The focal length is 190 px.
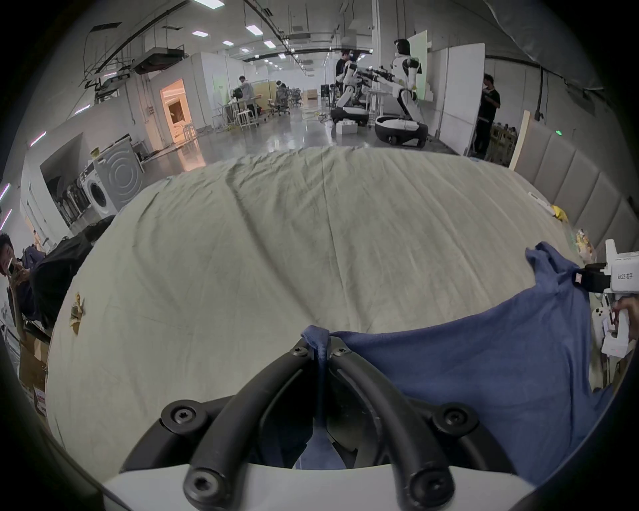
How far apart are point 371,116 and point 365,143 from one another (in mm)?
1474

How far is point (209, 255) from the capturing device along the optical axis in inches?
11.22

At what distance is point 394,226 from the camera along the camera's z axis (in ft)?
1.02

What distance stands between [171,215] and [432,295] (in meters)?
0.58

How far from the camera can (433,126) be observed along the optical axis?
2.47m

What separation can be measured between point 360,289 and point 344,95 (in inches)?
153.21

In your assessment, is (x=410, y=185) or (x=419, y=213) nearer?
(x=419, y=213)

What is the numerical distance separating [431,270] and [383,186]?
0.809 feet

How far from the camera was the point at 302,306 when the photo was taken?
22.0cm

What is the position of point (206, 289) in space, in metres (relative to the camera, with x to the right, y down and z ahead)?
(-0.163, 0.048, 0.240)

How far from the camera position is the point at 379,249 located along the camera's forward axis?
276mm

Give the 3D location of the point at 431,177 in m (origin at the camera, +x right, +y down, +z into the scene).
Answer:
(0.315, -0.222, 0.446)

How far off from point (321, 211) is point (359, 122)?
3.52 metres

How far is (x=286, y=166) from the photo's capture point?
50.9 centimetres

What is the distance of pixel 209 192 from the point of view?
0.44 m

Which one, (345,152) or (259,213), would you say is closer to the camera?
(259,213)

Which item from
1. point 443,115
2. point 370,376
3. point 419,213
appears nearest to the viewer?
point 370,376

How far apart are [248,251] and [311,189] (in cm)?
20.7

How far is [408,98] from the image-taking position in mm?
1734

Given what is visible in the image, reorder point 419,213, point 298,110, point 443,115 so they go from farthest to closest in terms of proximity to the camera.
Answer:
point 298,110
point 443,115
point 419,213

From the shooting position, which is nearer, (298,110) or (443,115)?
(443,115)

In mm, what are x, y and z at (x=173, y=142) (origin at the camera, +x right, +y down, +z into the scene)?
(-4729, -3700, 4182)

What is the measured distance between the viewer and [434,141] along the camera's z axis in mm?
2439
